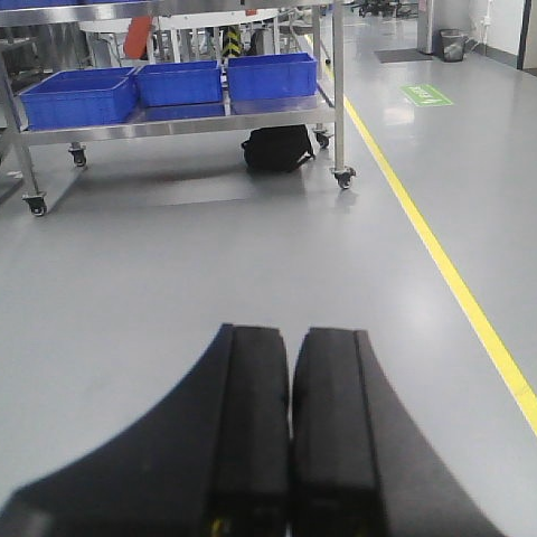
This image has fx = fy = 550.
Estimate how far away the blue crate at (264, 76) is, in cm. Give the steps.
True span ≈ 41.8 cm
Opposite edges: (228, 79), (315, 73)
Apparent span = sqrt((315 - 228)^2 + (79 - 73)^2) = 87 px
Depth = focal length * true span / apparent span = 550 * 41.8 / 87 = 264.3 cm
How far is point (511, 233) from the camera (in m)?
2.12
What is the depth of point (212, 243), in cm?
215.1
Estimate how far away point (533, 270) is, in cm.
187.6
